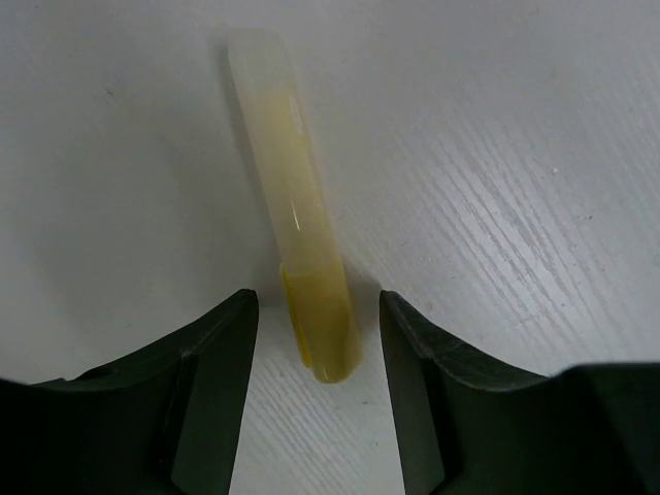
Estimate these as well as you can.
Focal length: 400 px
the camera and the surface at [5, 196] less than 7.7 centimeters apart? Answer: No
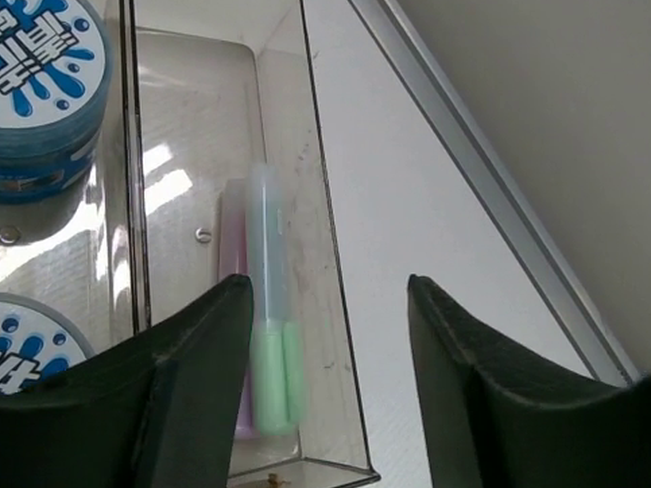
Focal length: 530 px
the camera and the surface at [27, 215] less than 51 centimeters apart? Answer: Yes
